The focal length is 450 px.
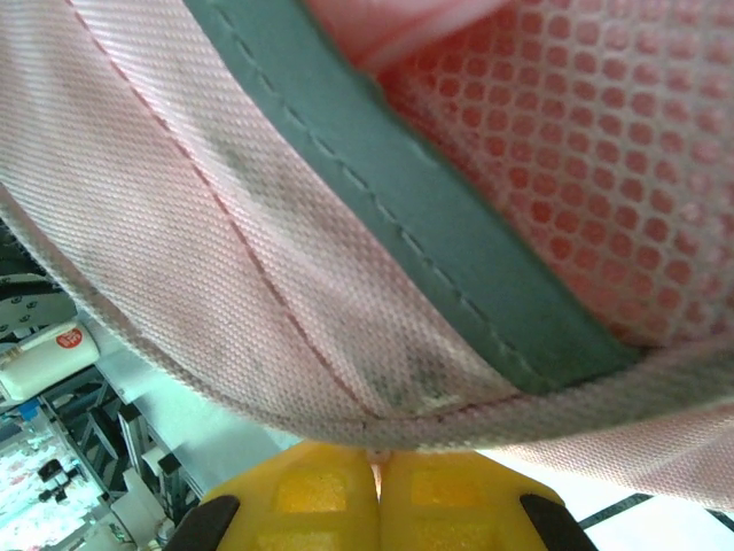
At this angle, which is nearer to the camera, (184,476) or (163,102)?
(163,102)

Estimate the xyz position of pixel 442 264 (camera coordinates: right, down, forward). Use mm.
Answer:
(12, -3, 73)

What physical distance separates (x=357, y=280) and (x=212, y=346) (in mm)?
33

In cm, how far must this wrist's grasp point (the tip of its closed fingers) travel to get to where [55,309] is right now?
33.2

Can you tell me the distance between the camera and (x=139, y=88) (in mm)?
82

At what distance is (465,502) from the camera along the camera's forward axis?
0.203 ft

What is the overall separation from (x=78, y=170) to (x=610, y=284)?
3.86 inches

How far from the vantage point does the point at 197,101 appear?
0.076 meters

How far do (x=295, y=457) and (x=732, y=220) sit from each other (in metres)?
0.077

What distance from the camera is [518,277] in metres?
0.072

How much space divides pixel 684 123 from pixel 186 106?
0.079 meters

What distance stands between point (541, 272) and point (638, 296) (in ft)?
0.049

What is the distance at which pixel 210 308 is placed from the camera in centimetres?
8.6

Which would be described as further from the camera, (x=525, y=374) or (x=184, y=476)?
(x=184, y=476)

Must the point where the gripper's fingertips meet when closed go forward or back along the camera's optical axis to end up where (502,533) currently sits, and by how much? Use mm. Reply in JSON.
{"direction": "back", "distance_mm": 36}

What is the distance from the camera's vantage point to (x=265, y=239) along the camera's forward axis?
0.263 ft

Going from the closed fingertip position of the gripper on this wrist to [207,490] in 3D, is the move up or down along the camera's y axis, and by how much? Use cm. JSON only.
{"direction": "down", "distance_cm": 29.1}

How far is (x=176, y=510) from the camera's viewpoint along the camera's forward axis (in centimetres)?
82.7

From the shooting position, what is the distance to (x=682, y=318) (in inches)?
2.66

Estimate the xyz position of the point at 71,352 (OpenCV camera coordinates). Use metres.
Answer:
(-0.470, 0.115, 0.715)

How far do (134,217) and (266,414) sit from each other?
45 millimetres

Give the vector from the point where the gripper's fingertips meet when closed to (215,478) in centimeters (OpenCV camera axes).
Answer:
(-21.3, 24.1, 53.5)

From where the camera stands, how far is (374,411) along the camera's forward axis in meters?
0.078

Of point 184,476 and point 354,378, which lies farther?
point 184,476

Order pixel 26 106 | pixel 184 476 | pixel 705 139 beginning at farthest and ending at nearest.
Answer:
pixel 184 476, pixel 26 106, pixel 705 139

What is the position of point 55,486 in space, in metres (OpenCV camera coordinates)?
(-2.216, 1.465, 3.195)

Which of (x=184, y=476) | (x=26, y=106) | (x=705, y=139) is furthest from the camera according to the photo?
(x=184, y=476)
